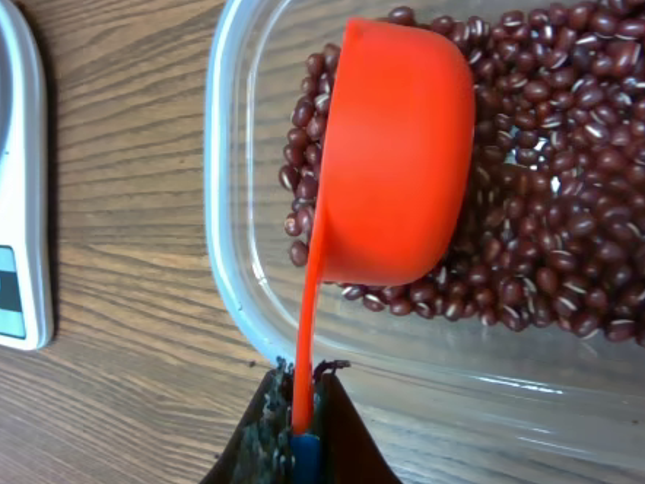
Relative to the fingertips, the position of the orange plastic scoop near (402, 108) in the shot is higher.
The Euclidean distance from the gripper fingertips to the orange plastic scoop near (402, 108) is 2.4 in.
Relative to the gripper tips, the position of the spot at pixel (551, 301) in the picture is higher.
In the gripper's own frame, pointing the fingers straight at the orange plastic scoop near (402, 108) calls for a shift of 0.7 in right and 2.1 in up.
